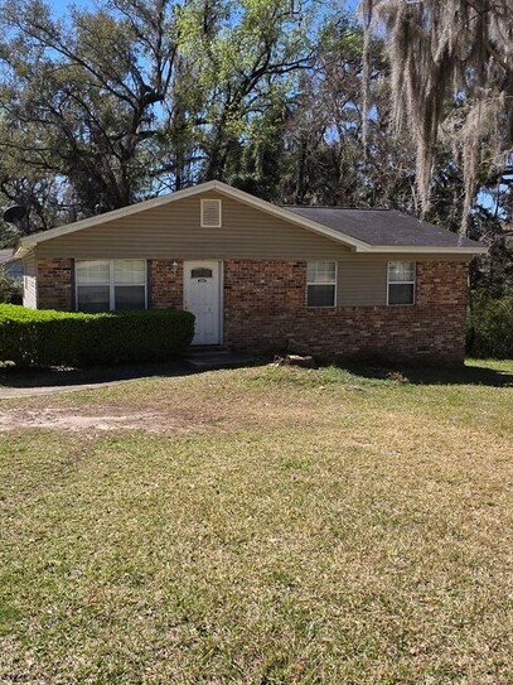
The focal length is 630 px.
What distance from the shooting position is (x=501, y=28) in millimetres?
9138

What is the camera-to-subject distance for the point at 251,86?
25.4 metres

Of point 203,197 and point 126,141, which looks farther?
point 126,141

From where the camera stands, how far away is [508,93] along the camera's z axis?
929 centimetres

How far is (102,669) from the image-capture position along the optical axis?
2.88 m

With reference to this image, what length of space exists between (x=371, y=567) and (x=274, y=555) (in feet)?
2.02

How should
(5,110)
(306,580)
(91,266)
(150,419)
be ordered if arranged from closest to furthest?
(306,580) → (150,419) → (91,266) → (5,110)

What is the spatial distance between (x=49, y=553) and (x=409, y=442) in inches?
190

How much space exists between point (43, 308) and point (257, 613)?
1086 cm

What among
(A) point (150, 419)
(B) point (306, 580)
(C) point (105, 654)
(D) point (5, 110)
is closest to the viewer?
(C) point (105, 654)

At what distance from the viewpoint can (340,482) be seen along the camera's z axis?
5818mm

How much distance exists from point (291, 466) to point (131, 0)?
26256 millimetres

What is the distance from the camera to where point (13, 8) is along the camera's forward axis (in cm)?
2450

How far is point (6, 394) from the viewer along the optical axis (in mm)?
10120

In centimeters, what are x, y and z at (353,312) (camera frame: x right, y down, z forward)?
(236, -76, 1575)

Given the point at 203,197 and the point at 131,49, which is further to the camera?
the point at 131,49

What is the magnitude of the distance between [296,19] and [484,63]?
57.3 feet

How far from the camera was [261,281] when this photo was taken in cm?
1489

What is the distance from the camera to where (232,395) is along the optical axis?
10.2 metres

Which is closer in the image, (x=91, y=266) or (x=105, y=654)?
(x=105, y=654)

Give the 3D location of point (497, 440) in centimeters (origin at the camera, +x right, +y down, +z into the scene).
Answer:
(299, 122, 819)

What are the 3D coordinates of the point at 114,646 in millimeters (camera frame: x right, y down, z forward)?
(-697, 1477, 3053)

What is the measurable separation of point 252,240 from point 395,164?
383 inches
